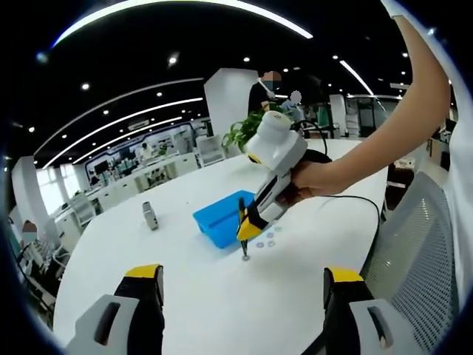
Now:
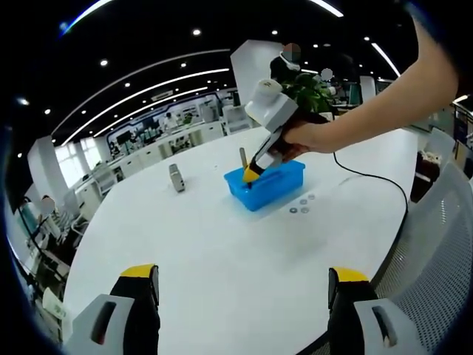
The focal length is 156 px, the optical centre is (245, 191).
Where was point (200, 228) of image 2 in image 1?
[174, 266]
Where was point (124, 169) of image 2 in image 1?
[102, 201]
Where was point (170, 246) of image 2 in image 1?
hidden
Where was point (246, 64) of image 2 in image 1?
[218, 93]
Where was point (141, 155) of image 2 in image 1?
[118, 188]
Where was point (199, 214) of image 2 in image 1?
[172, 252]
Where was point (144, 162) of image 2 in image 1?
[121, 195]
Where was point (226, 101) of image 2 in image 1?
[200, 131]
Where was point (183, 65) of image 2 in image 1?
[159, 94]
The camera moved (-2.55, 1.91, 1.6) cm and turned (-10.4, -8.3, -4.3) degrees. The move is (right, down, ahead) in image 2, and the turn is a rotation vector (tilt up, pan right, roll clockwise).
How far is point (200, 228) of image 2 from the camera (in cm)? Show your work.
Match in image 1: (174, 266)
Lens distortion: too large to triangulate
Depth ≈ 31.2 cm
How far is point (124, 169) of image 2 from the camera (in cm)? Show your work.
Match in image 1: (102, 201)
Lens distortion: too large to triangulate
Depth ≈ 203.3 cm
